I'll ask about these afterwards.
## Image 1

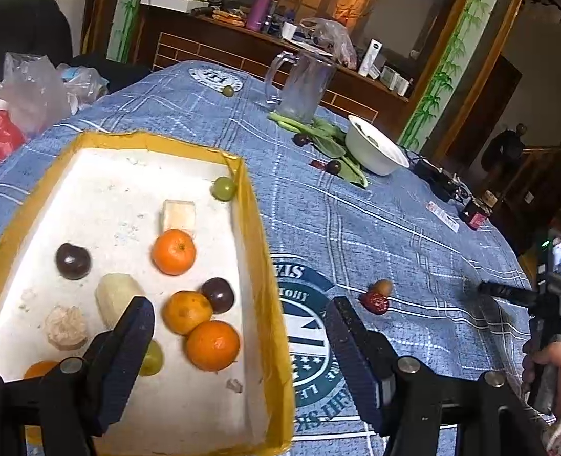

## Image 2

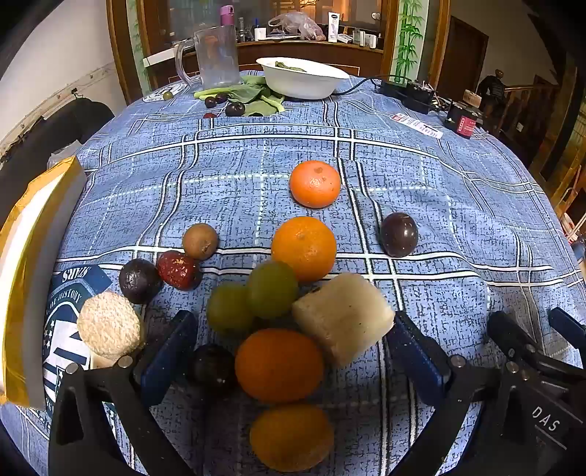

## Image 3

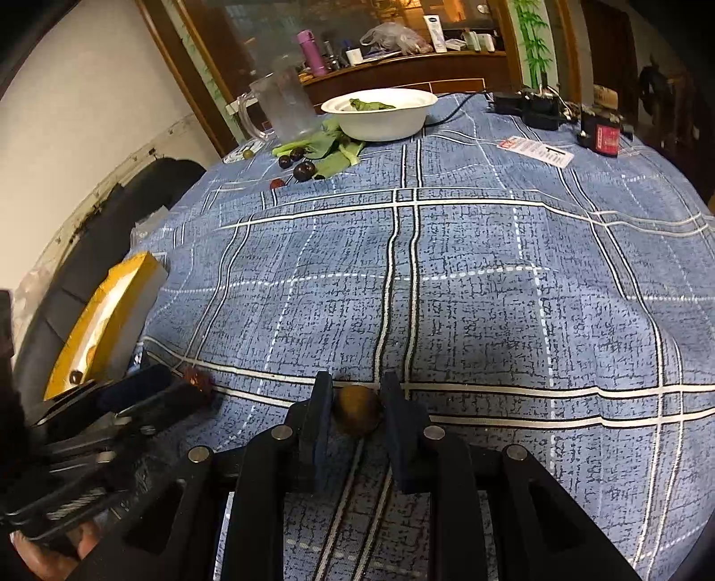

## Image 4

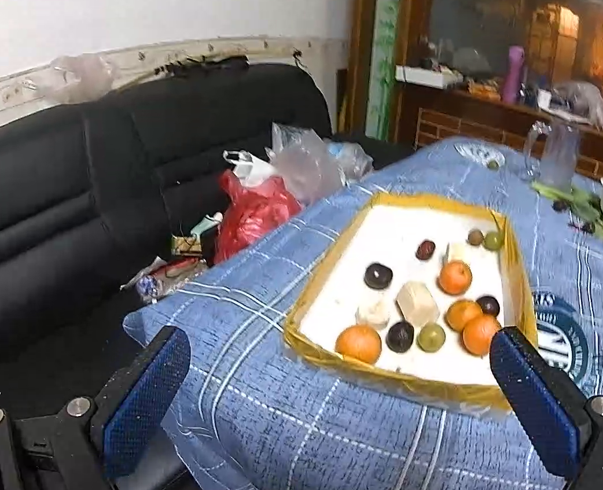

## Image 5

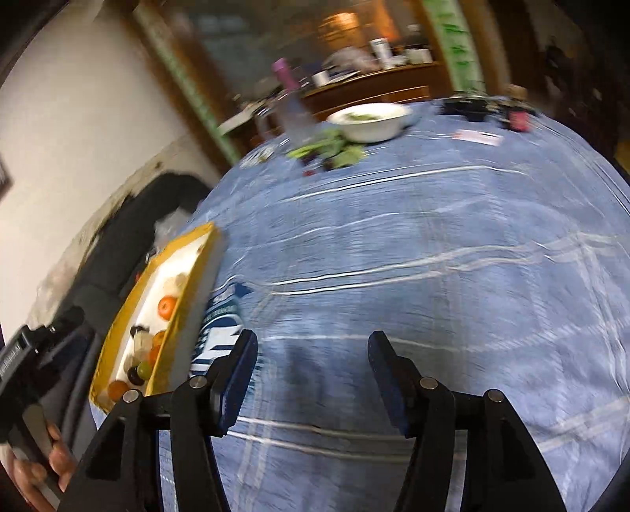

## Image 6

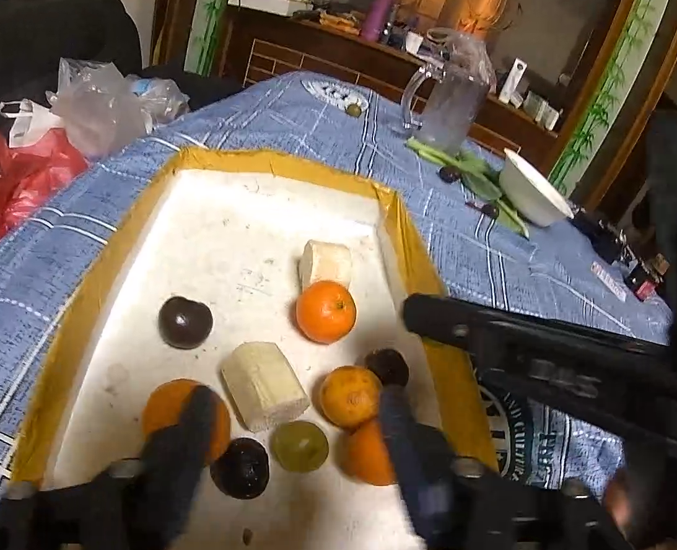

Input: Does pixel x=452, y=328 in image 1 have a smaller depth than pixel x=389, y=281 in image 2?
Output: no
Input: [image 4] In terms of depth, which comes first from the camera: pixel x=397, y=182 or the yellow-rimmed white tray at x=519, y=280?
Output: yellow-rimmed white tray at x=519, y=280
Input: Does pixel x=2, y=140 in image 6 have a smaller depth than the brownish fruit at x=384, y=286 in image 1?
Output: no
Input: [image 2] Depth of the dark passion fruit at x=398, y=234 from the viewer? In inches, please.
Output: 4.9
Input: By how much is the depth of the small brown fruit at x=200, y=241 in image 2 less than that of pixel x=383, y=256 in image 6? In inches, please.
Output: 7.6
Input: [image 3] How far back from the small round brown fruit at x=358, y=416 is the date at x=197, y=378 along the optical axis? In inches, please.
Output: 1.6
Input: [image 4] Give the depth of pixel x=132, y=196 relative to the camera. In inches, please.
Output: 34.6
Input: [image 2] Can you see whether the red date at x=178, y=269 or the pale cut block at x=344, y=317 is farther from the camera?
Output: red date
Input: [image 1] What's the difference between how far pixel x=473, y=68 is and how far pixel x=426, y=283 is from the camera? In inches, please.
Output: 28.9
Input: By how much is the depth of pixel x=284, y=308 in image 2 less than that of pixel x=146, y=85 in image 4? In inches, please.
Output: 33.8
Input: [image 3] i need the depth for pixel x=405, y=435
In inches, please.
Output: 3.1
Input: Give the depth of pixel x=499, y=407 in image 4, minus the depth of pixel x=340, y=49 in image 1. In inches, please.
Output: -34.9
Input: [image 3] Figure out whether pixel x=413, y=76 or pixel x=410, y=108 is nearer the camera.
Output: pixel x=410, y=108
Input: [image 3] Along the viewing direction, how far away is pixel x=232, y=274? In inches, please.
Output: 8.8
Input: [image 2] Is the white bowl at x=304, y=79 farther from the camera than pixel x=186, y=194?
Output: yes
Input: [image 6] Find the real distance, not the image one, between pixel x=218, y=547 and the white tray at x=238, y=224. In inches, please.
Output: 8.7
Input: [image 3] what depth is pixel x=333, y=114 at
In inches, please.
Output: 10.9
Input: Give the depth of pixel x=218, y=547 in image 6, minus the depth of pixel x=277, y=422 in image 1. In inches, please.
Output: -1.3
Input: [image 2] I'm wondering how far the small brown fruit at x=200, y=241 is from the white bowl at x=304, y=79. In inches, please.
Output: 11.0
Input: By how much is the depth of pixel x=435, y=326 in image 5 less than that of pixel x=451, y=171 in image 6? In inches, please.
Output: 14.1
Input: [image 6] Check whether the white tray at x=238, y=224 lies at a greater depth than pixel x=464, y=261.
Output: no
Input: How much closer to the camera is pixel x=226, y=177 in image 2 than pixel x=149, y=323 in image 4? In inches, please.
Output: 5.3
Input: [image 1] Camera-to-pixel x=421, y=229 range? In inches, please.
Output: 19.3
